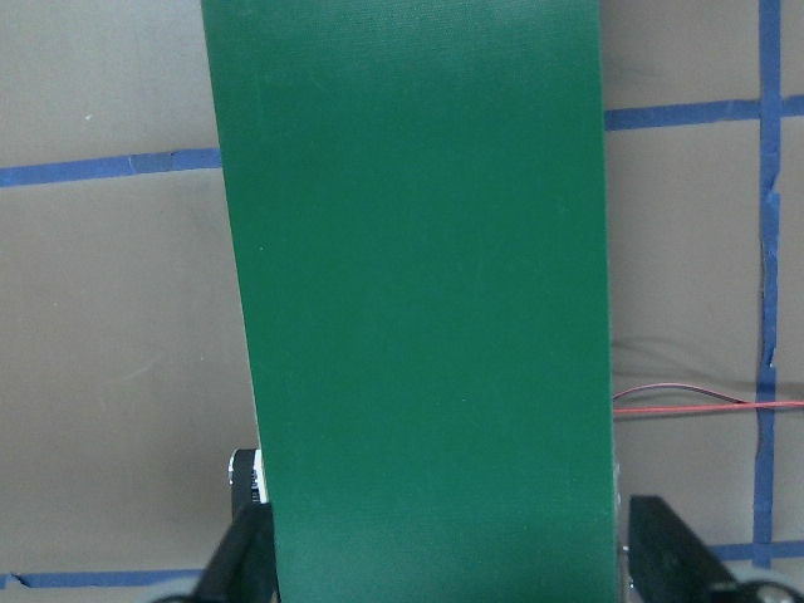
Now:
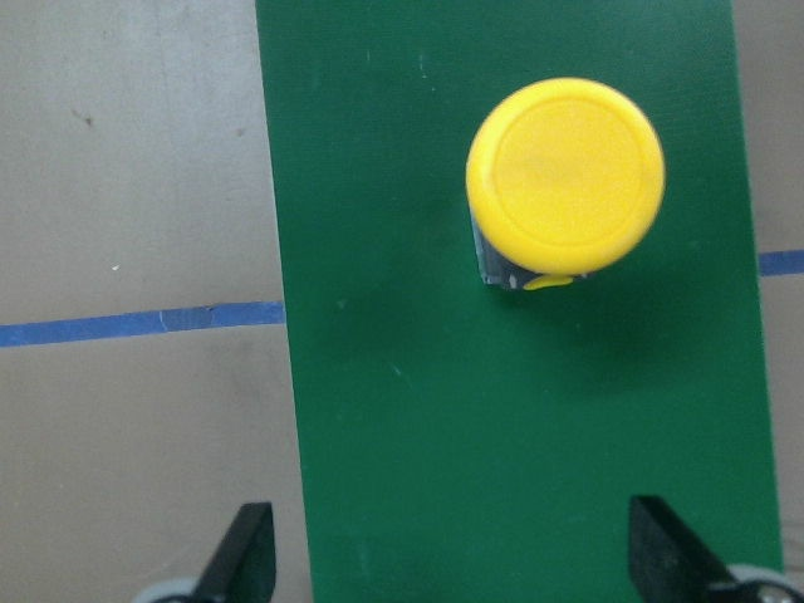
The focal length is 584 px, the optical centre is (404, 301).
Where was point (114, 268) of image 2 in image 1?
[87, 117]
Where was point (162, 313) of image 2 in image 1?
[131, 157]
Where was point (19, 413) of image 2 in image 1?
[16, 244]
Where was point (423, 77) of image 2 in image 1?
out of view
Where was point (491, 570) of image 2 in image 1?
[383, 343]
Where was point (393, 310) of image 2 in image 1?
[305, 135]
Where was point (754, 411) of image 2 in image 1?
[590, 219]
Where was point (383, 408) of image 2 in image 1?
[298, 216]
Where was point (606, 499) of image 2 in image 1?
[472, 288]
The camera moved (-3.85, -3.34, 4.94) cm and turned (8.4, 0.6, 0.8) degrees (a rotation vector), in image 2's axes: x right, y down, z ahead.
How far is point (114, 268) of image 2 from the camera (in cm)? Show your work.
Same point in image 1: (87, 117)
Lens distortion: small
Corrected for the turn = (87, 117) rotated by (-8.4, -0.6, -0.8) degrees = (88, 211)
Disparity in y = 211 - 268 = -57 px
Pixels from centre = 211 - 301 = -90 px
Depth = (focal length * move down - pixels from centre * move ahead) / disparity = (584 * (-3.34) - (-90) * 4.94) / (-57) = (-1950.56 - (-444.6)) / (-57) = -1505.96 / (-57) = 26.4 cm
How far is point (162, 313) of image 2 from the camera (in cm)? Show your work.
Same point in image 1: (131, 157)
Lens distortion: small
Corrected for the turn = (131, 157) rotated by (-8.4, -0.6, -0.8) degrees = (129, 249)
Disparity in y = 249 - 313 = -64 px
Pixels from centre = 249 - 301 = -52 px
Depth = (focal length * move down - pixels from centre * move ahead) / disparity = (584 * (-3.34) - (-52) * 4.94) / (-64) = (-1950.56 - (-256.88)) / (-64) = -1693.68 / (-64) = 26.5 cm
